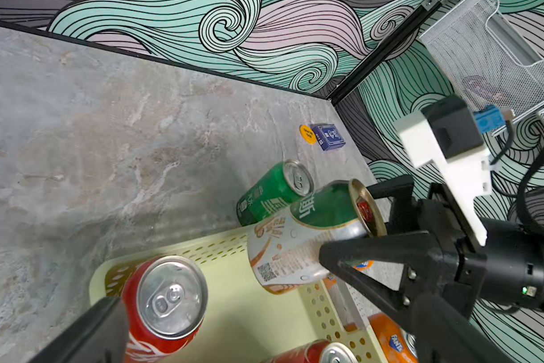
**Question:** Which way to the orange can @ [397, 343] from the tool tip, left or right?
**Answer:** right

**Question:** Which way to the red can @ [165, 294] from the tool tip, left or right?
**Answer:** left

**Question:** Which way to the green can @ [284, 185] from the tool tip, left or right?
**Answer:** right

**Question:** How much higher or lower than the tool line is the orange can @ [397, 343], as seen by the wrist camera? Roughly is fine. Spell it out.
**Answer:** eleven inches down

